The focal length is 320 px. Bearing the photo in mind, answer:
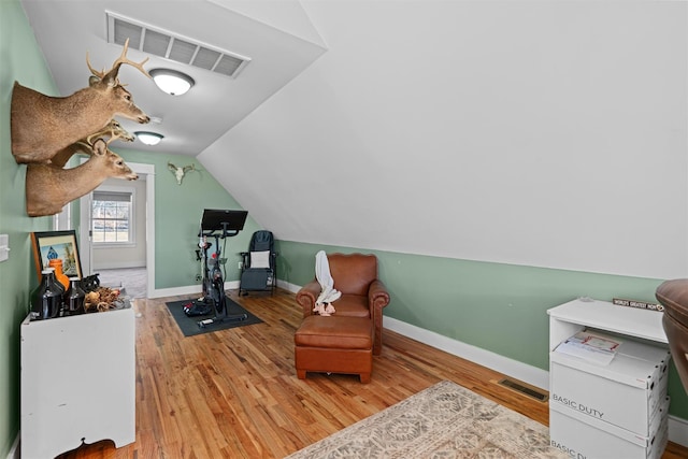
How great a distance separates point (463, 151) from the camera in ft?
7.66

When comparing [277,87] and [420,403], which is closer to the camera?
[420,403]

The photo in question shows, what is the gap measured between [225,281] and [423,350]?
13.5 ft

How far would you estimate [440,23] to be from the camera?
5.84 ft

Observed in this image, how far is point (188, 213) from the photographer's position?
19.0 ft

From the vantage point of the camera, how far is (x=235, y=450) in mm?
1902

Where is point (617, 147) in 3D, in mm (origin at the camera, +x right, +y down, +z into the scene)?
(1480, -442, 1749)

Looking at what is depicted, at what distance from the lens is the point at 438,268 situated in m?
3.44

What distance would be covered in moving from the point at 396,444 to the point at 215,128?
155 inches

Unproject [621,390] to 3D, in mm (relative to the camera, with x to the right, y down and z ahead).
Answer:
(1435, 833, 1670)

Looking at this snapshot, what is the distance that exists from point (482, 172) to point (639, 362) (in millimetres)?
1439

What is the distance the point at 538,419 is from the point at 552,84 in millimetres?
2104

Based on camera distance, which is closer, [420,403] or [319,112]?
[420,403]

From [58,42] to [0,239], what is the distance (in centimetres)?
162

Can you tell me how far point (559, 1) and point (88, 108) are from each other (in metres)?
2.48

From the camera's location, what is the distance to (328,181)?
12.0ft

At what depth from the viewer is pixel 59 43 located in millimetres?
2279

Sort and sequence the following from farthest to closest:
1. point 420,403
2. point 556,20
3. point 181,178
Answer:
point 181,178 > point 420,403 > point 556,20

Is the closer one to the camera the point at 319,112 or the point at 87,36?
the point at 87,36

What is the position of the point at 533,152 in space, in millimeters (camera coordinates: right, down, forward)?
(1200, -490, 2045)

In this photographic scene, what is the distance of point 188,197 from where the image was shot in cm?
580

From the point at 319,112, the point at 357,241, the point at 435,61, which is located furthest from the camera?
the point at 357,241

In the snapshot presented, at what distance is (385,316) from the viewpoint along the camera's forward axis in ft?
13.3
